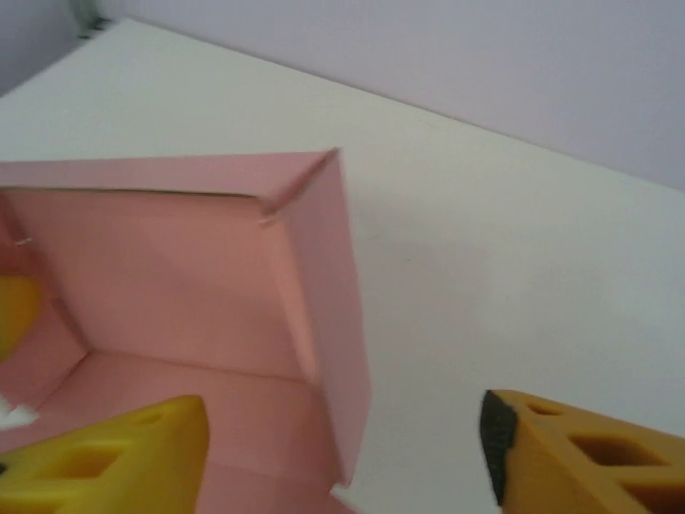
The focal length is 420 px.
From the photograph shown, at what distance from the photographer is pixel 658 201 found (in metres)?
0.470

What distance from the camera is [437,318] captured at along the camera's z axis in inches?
14.92

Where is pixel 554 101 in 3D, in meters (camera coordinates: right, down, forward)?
(0.232, -0.171, 0.458)

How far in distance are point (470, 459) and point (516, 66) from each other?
394 mm

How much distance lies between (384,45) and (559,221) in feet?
0.943

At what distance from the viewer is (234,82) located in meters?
0.565

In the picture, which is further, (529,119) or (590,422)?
(529,119)

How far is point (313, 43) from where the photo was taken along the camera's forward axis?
0.541 metres

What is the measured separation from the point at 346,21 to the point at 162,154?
0.269 m

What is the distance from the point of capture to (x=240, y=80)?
567 millimetres

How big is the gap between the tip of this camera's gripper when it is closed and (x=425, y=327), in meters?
0.291

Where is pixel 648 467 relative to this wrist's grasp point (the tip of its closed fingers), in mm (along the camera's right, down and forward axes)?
(44, -4, -32)

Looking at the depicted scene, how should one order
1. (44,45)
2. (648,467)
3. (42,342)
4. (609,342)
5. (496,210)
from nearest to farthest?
1. (648,467)
2. (42,342)
3. (609,342)
4. (496,210)
5. (44,45)

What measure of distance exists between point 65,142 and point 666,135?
66.7 centimetres

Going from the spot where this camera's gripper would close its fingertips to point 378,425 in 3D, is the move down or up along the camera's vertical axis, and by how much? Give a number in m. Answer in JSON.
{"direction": "down", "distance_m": 0.096}

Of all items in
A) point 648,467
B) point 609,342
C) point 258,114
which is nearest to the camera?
point 648,467

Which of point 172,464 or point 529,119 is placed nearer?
point 172,464

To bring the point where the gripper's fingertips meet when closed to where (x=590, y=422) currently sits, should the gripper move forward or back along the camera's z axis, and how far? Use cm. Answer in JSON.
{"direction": "back", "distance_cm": 1.9}

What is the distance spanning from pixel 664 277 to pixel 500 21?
306 mm

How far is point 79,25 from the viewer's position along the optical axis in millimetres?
652

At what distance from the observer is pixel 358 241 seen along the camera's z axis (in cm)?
42.4

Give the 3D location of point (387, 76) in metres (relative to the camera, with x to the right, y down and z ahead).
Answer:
(0.055, -0.229, 0.530)

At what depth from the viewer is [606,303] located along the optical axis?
395 mm

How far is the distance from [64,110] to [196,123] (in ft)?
0.553

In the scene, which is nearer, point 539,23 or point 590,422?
point 590,422

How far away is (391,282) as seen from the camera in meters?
0.399

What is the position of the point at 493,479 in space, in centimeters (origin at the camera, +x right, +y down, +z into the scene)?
(3.3, 4.9, 9.1)
